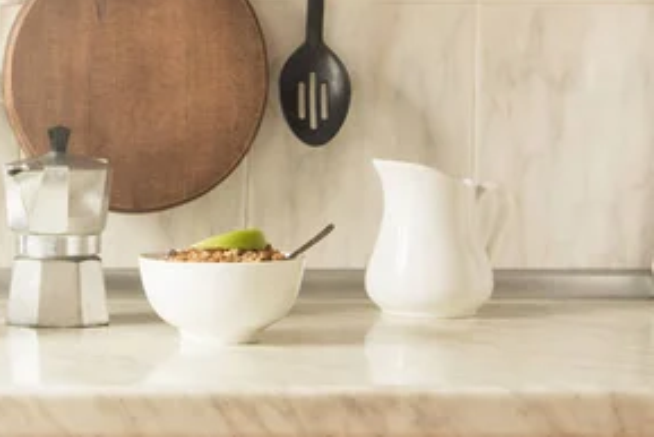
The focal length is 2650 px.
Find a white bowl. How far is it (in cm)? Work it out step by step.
Pixel: (220, 295)
Opposite edges: (145, 295), (295, 297)
Size in pixels = sqrt((295 - 145)^2 + (297 - 295)^2) = 150 px
Real size ≈ 11.5 cm
Depth = focal length * real size / size in pixels = 2650 * 11.5 / 150 = 203.2 cm
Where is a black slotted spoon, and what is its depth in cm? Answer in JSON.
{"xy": [313, 60], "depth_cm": 234.3}
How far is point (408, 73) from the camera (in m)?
2.37
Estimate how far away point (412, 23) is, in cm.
236.4
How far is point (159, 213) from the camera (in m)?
2.36
